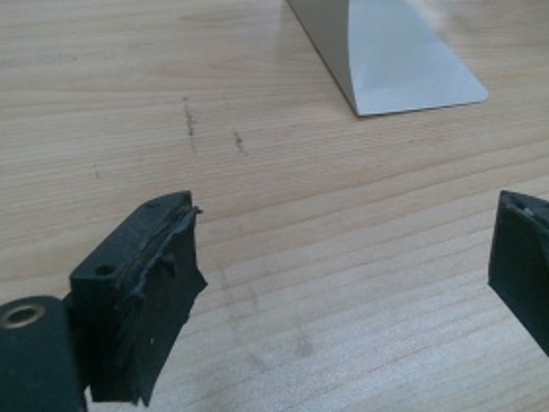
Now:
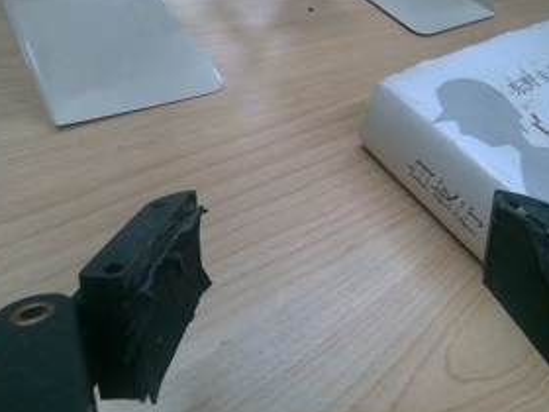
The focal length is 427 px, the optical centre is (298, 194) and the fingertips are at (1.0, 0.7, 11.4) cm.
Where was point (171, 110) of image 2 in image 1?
[446, 114]
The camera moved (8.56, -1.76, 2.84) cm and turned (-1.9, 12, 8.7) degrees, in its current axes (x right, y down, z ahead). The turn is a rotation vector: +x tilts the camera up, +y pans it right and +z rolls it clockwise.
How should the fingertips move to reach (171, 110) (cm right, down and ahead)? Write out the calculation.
In image 1: (446, 114)
Lens distortion: small
Without the rotation = (446, 114) rotated by (1.9, -12, -8.7) degrees = (338, 89)
Shift in x = 338 - 171 = 167 px
Pixels from centre = 338 - 298 = 40 px
Depth = (focal length · move right - pixels from centre · move ahead) / shift = (427 · 8.56 - 40 · 2.84) / 167 = (3655.12 - 113.6) / 167 = 3541.52 / 167 = 21.2 cm
Right of the camera = (x - centre x) · depth / focal length = (171 - 298) · 21.2 / 427 = -6.3 cm
Down from the camera = (y - centre y) · depth / focal length = (110 - 194) · 21.2 / 427 = -4.2 cm
From the fingertips = (right, down, depth) - fingertips = (-6.3, -4.2, 21.2) - (1.0, 0.7, 11.4) = (-7.3, -4.9, 9.8) cm
Is that point where the fingertips would close? no
